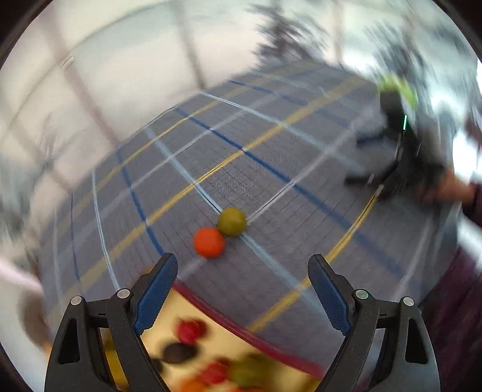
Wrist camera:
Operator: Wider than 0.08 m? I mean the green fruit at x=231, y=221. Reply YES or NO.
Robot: NO.
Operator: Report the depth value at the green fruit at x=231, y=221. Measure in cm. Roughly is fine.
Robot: 22 cm.
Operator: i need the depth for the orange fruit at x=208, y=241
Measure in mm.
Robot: 213 mm.
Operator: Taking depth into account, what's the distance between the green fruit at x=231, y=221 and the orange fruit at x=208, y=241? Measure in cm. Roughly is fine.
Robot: 4 cm.
